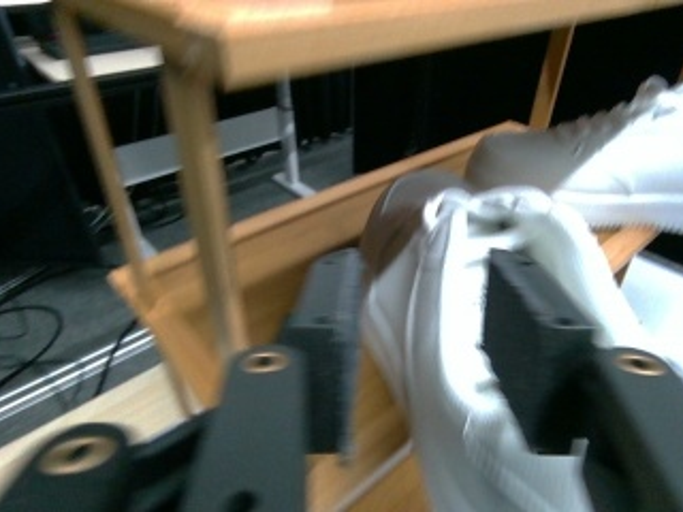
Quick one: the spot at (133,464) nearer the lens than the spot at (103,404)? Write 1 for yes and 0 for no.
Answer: 1
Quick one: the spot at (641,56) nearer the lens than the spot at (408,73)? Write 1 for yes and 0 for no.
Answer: 1
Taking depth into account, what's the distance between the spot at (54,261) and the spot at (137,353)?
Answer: ~1.5 ft
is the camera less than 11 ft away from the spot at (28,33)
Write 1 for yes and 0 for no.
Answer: 1
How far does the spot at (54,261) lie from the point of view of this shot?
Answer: ~5.5 ft
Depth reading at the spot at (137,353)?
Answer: ~5.1 ft
